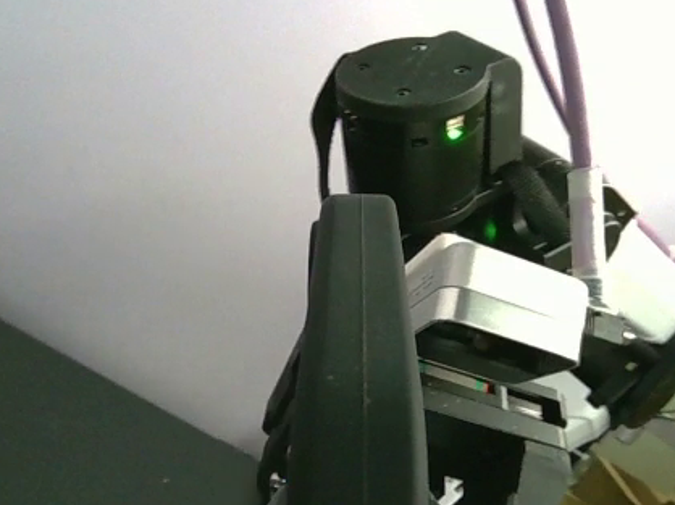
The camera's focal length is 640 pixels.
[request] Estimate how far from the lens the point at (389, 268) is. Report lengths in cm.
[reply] 8.3 centimetres
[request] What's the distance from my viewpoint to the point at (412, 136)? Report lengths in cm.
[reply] 23.6 centimetres
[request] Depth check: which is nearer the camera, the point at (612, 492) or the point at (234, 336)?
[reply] the point at (234, 336)
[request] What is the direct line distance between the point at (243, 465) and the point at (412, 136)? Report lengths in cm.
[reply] 58.8 centimetres
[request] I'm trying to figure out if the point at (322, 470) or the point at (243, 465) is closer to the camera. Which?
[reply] the point at (322, 470)
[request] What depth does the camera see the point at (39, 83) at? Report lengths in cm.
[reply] 70.4 centimetres
